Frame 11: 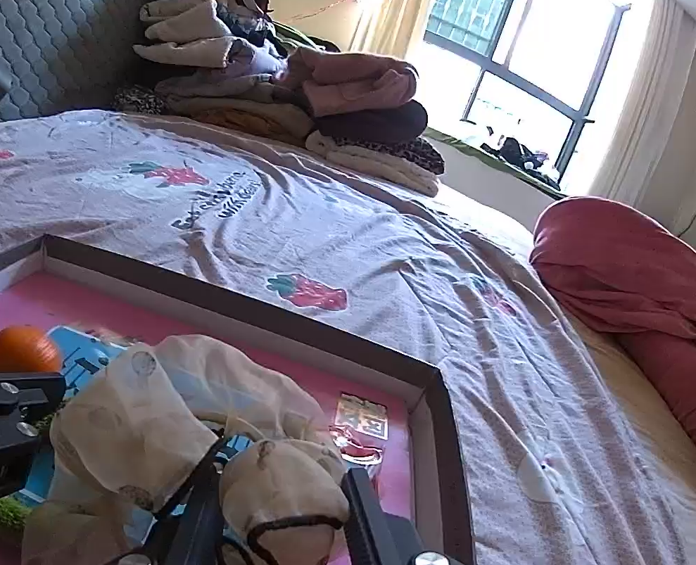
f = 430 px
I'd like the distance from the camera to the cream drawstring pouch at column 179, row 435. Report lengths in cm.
~8.5 cm
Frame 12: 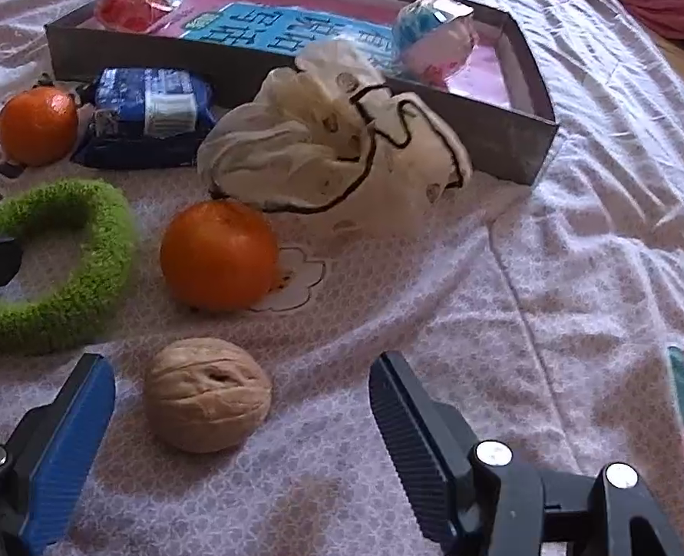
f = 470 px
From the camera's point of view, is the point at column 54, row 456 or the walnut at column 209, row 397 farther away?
The walnut at column 209, row 397
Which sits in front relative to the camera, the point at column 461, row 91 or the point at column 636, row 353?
The point at column 636, row 353
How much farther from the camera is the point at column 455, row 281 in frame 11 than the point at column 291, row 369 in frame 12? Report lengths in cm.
39.4 cm
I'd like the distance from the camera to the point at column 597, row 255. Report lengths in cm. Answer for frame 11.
~69.7 cm
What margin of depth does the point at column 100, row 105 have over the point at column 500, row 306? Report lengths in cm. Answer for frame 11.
~50.7 cm
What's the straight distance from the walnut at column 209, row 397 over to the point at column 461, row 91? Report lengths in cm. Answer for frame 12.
~24.8 cm
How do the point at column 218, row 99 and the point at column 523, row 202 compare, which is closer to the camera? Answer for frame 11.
The point at column 218, row 99
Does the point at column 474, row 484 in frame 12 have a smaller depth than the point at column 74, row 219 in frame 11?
Yes
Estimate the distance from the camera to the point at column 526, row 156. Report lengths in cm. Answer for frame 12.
~22.2 cm
